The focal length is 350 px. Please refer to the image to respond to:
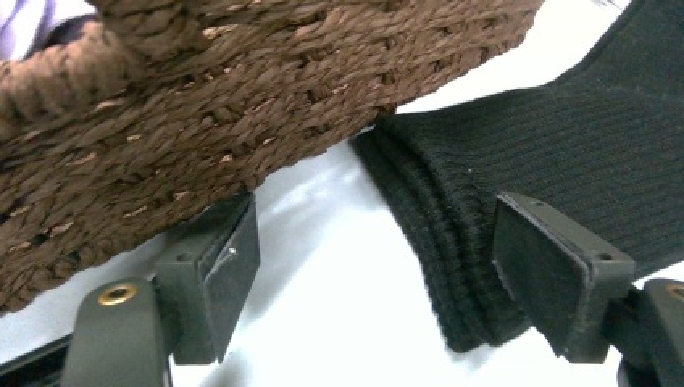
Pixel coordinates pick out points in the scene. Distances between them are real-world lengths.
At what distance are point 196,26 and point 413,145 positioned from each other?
6.4 centimetres

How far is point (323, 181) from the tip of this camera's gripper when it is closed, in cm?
2.0

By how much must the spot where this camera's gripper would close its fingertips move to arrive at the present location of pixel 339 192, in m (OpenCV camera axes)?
(-0.011, -0.008, 0.002)

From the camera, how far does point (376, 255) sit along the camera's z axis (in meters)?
0.11

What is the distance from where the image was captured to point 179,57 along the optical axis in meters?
0.07

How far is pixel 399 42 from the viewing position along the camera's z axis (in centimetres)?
10.4

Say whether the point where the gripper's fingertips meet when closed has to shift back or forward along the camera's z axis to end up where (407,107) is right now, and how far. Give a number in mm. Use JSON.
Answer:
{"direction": "forward", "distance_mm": 18}

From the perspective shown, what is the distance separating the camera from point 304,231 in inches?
4.27

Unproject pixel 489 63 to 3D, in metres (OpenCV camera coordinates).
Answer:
(0.063, -0.055, 0.148)

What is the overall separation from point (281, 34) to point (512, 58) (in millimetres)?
117

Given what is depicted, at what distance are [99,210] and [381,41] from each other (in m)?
0.09

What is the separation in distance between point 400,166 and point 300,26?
0.05m

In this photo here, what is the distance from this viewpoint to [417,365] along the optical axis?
93 millimetres

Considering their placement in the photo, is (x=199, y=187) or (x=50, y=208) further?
(x=199, y=187)

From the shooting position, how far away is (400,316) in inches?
3.89

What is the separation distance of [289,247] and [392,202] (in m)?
0.04

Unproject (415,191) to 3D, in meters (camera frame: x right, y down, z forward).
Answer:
(0.021, -0.001, 0.100)

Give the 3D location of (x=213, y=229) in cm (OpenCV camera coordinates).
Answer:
(-2.8, 0.8, 7.5)

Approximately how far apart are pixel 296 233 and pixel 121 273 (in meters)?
0.05

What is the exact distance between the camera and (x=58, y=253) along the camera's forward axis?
0.09 meters

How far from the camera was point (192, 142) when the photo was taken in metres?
0.09

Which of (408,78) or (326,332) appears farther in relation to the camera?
(408,78)

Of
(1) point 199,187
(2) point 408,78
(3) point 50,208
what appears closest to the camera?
(3) point 50,208

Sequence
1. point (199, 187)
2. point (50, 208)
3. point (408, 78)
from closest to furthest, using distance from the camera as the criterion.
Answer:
point (50, 208) < point (199, 187) < point (408, 78)

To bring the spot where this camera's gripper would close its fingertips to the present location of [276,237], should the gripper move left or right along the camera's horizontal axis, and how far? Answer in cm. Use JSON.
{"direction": "left", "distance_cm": 3.0}

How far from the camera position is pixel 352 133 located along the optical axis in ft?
0.38
